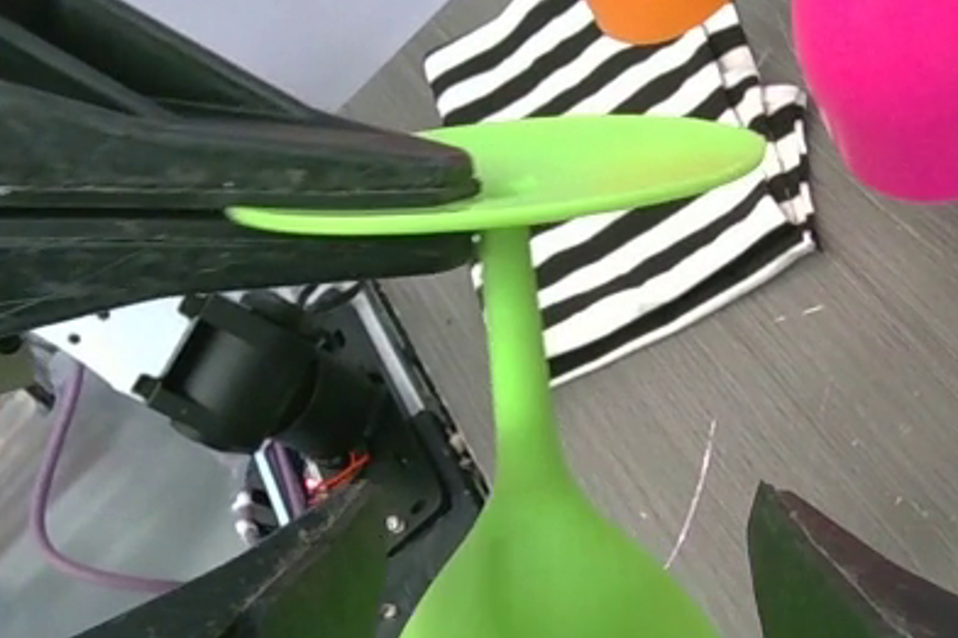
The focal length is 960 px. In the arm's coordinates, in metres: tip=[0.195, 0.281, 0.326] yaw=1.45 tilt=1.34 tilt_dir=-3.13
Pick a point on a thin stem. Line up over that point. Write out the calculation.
Thin stem: pixel (529, 448)
Spot straight below the gripper: (564, 507)
Offset right in the picture ~ -0.002 m
Offset up in the picture ~ 0.008 m
Picture right, in the arm's axes = (cos(yaw), sin(yaw)) = (cos(1.45), sin(1.45)) = (0.121, 0.993)
Picture up, in the arm's axes = (-sin(yaw), cos(yaw)) = (-0.993, 0.121)
Move = offset right * picture right + offset up * picture up = -0.002 * (0.121, 0.993) + 0.008 * (-0.993, 0.121) = (-0.008, -0.001) m
Target = tip + move = (0.195, 0.281) + (-0.008, -0.001) = (0.187, 0.280) m
Length of the move = sqrt((-0.008)**2 + (-0.001)**2) = 0.008 m
Lined up already (within 0.02 m)? 0.008 < 0.02, so yes
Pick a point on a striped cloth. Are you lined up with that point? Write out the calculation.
Striped cloth: pixel (626, 277)
Spot straight below the gripper: (564, 507)
Offset right in the picture ~ -0.122 m, after correcting for the viewing angle (in raw pixels, the point is right of the landing spot)
Offset up in the picture ~ 0.235 m
Picture right, in the arm's axes = (cos(yaw), sin(yaw)) = (cos(1.45), sin(1.45)) = (0.121, 0.993)
Picture up, in the arm's axes = (-sin(yaw), cos(yaw)) = (-0.993, 0.121)
Move = offset right * picture right + offset up * picture up = -0.122 * (0.121, 0.993) + 0.235 * (-0.993, 0.121) = (-0.248, -0.093) m
Target = tip + move = (0.195, 0.281) + (-0.248, -0.093) = (-0.053, 0.188) m
Length of the move = sqrt((-0.248)**2 + (-0.093)**2) = 0.265 m
Lined up (within 0.02 m)? 0.265 >= 0.02, so no
